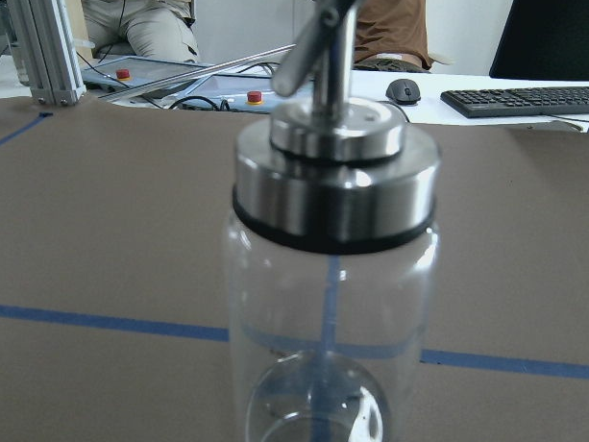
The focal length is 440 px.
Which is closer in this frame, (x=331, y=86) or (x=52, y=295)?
(x=331, y=86)

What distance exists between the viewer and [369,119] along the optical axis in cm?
10.2

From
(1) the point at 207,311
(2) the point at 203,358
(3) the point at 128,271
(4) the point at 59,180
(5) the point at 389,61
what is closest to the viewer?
(2) the point at 203,358

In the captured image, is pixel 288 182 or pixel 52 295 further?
pixel 52 295

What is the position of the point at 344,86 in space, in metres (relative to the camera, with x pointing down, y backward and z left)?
(-0.030, -0.101, -0.011)

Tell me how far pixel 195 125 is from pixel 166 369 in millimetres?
387

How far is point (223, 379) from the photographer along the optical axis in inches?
9.75

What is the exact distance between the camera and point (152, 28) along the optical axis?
144.2cm

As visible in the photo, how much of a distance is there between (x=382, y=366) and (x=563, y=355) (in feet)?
0.641

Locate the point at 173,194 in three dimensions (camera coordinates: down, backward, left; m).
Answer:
(-0.025, -0.420, 0.115)

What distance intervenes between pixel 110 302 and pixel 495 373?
0.243 meters

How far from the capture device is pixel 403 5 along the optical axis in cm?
183.9

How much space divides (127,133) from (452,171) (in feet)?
1.263

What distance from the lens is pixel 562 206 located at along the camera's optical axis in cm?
41.9

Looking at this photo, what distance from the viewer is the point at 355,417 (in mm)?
128

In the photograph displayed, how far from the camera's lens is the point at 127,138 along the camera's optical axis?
0.531 meters

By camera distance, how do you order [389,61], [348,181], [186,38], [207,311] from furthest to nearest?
[389,61]
[186,38]
[207,311]
[348,181]

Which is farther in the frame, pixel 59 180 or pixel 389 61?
pixel 389 61

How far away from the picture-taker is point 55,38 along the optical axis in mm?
563

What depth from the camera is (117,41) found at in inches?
62.65

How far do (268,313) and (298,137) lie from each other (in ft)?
0.142

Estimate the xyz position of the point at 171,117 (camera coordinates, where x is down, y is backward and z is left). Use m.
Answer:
(-0.139, -0.595, 0.165)

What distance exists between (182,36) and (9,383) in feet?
4.585
